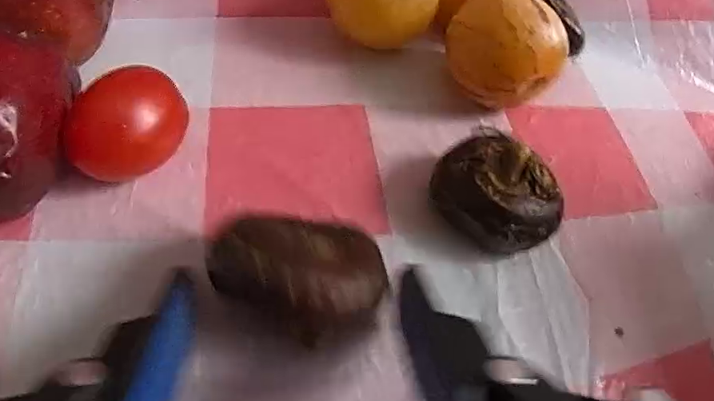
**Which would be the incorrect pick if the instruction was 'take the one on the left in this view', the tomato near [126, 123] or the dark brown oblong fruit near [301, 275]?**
the dark brown oblong fruit

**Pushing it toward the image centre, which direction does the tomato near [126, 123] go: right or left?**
right

